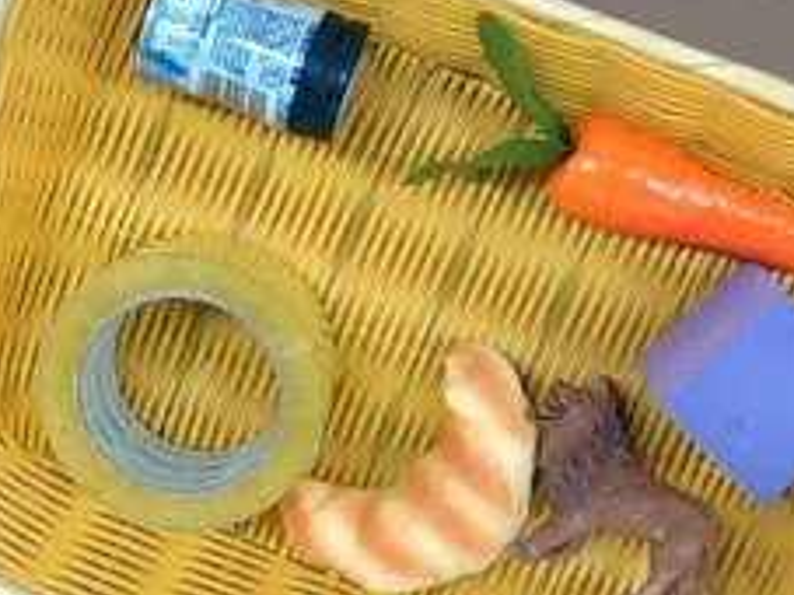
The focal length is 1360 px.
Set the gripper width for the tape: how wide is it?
I'd estimate 112 mm.
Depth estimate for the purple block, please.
I'd estimate 491 mm.
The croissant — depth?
Somewhere near 543 mm.
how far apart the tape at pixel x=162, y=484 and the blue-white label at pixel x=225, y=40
I get 173 mm.
